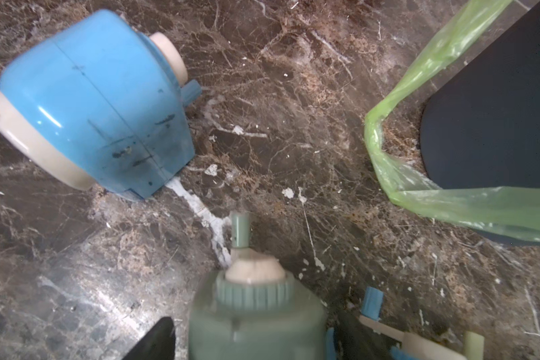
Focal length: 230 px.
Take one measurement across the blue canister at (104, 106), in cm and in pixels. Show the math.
Actual span ≈ 8.1 cm
Edge pixels: (44, 169), (168, 40)
Span in pixels = √((168 − 44)² + (169 − 40)²) = 179 px
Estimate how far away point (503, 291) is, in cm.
19.0
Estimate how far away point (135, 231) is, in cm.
15.9
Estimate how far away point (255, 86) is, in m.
0.199
